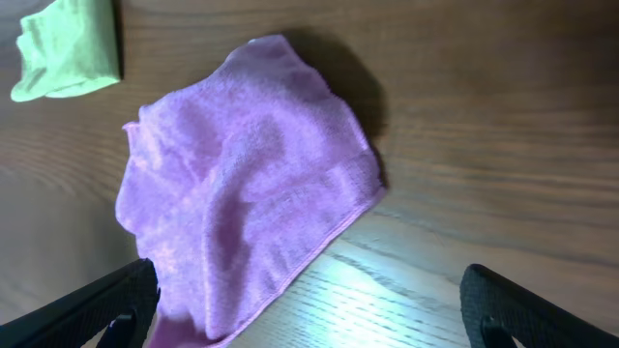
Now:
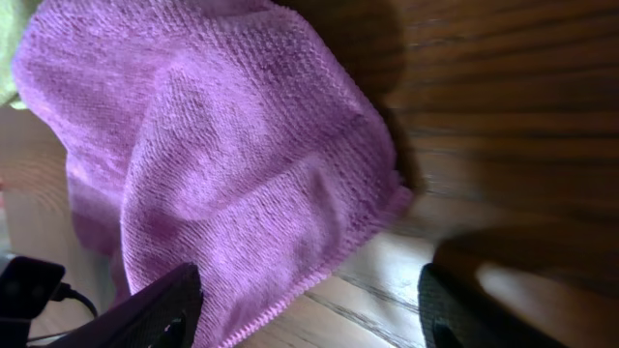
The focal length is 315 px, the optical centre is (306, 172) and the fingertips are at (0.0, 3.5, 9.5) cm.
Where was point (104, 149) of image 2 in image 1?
[190, 151]
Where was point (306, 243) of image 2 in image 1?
[327, 213]
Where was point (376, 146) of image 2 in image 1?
[370, 167]
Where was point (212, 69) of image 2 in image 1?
[296, 122]
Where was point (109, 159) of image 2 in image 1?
[187, 158]
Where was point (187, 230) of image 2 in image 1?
[241, 209]
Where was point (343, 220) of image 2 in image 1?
[353, 201]
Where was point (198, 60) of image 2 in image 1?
[291, 117]
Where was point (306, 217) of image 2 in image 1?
[327, 200]
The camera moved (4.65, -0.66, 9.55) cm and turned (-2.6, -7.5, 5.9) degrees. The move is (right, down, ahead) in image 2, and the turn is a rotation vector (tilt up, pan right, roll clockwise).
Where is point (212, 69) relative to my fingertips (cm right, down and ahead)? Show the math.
Match in image 1: (296, 122)
Lens distortion: small
With the camera's turn undone = (296, 122) rotated by (2.6, 7.5, -5.9) degrees = (331, 106)
Disparity in x = 331 - 212 = 119 px
Pixels from centre = 331 - 306 = 25 px
Depth = (focal length · move right - pixels from centre · move ahead) / disparity = (315 · 4.65 - 25 · 9.55) / 119 = (1464.75 - 238.75) / 119 = 1226 / 119 = 10.3 cm
Right of the camera = (x - centre x) · depth / focal length = (212 - 306) · 10.3 / 315 = -3.1 cm
Down from the camera = (y - centre y) · depth / focal length = (69 - 172) · 10.3 / 315 = -3.4 cm
Offset = (right, down, depth) - fingertips = (-3.1, -3.4, 10.3) - (0.0, 3.5, 9.5) = (-3.1, -6.9, 0.8) cm
Would the fingertips close on that exact spot? no
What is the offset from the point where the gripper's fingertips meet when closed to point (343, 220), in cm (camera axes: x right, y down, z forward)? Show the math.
Match in image 1: (353, 201)
Lens distortion: small
With the camera's turn undone = (353, 201) rotated by (2.6, 7.5, -5.9) degrees = (398, 180)
Disparity in x = 398 - 343 = 55 px
Pixels from centre = 398 - 306 = 92 px
Depth = (focal length · move right - pixels from centre · move ahead) / disparity = (315 · 4.65 - 92 · 9.55) / 55 = (1464.75 - 878.6) / 55 = 586.15 / 55 = 10.7 cm
Right of the camera = (x - centre x) · depth / focal length = (343 - 306) · 10.7 / 315 = 1.3 cm
Down from the camera = (y - centre y) · depth / focal length = (220 - 172) · 10.7 / 315 = 1.6 cm
Offset = (right, down, depth) - fingertips = (1.3, 1.6, 10.7) - (0.0, 3.5, 9.5) = (1.3, -1.9, 1.2) cm
Would the fingertips close on that exact spot? no
